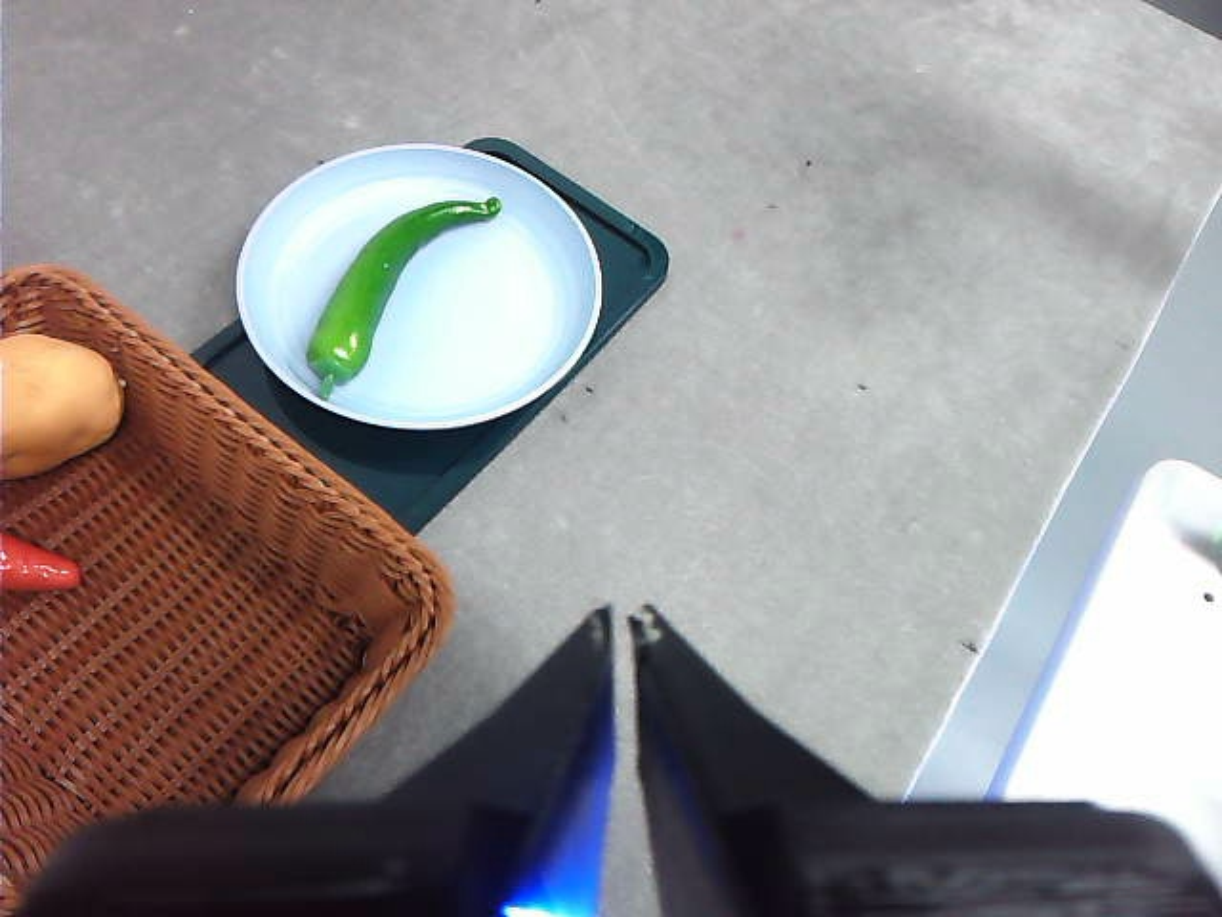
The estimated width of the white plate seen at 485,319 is 0.20 m.
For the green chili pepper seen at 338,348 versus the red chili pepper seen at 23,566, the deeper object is the green chili pepper.
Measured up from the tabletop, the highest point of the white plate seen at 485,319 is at 0.02 m.
